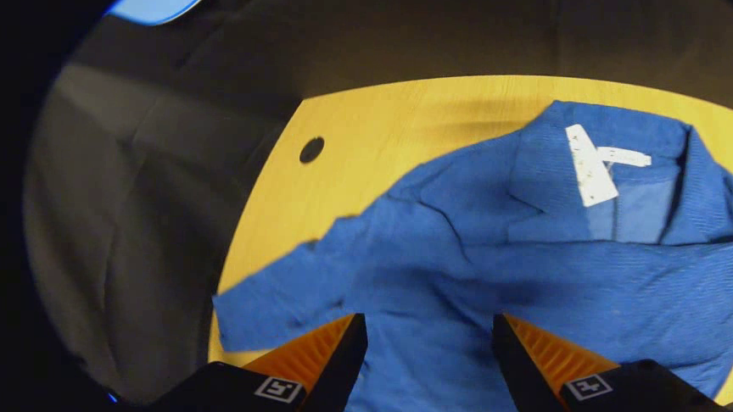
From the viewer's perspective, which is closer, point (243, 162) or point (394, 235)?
point (394, 235)

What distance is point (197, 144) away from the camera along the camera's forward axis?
561 millimetres

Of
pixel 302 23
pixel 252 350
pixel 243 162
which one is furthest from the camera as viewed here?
pixel 243 162

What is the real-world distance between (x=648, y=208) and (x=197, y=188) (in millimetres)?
868

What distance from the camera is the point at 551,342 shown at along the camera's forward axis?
0.288 feet

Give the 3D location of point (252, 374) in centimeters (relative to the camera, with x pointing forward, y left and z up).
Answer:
(7.5, 4.6, -6.8)

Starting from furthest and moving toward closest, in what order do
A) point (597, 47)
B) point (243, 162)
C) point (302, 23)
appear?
point (243, 162) → point (302, 23) → point (597, 47)

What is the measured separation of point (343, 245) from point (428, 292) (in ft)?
0.406

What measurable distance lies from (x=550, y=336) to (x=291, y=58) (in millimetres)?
475

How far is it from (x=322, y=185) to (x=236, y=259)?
0.257 meters

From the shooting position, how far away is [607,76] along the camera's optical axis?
0.629 ft

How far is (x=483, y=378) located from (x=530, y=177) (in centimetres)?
21.3

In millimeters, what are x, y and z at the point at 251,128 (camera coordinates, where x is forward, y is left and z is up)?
(623, 299, 221)

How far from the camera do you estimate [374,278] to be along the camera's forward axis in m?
0.268

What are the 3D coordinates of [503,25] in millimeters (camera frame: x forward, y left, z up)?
(197, -129, 221)

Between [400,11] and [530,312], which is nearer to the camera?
[530,312]

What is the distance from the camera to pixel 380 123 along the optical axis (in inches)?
14.96

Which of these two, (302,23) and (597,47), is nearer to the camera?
(597,47)

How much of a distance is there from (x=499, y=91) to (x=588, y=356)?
0.334 m

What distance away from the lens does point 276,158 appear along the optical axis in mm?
524

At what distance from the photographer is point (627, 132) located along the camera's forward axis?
0.534ft

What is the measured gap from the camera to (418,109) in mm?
349

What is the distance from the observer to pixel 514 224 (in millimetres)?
212
